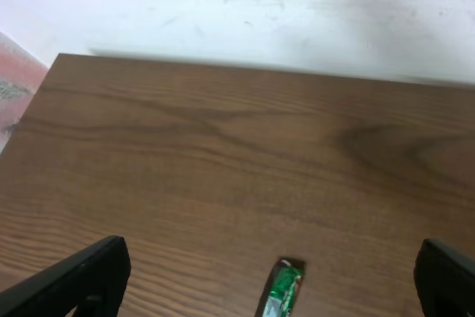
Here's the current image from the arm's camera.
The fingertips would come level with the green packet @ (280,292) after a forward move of 15 cm.
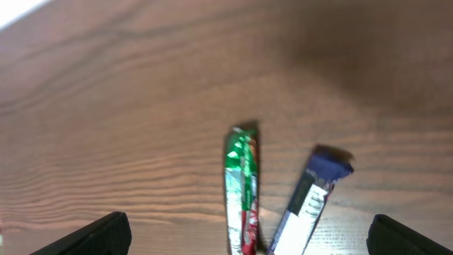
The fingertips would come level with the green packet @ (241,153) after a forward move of 13 cm.
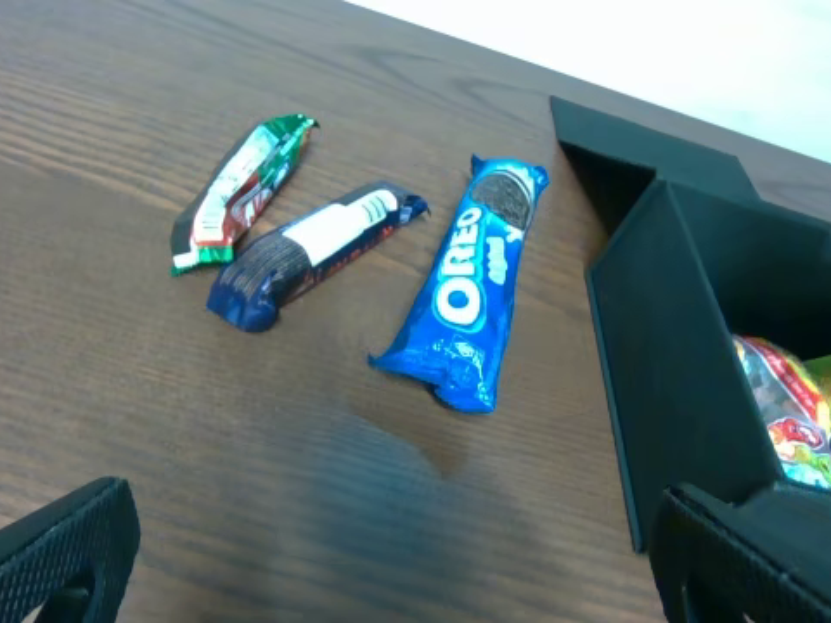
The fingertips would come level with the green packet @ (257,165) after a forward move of 23 cm.
